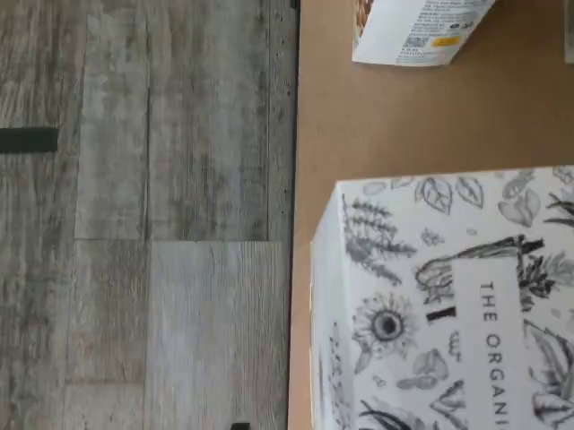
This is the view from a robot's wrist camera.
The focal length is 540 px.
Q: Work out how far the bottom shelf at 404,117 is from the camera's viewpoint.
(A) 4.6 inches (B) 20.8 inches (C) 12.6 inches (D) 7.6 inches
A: C
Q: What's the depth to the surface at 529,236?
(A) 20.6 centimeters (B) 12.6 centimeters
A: B
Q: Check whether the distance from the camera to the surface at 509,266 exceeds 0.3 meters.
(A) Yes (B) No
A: B
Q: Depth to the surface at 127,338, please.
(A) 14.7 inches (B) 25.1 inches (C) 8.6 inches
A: A
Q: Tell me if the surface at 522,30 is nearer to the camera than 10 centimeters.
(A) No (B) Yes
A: A
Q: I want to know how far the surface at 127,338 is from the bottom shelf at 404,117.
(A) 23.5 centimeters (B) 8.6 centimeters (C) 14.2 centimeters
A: A
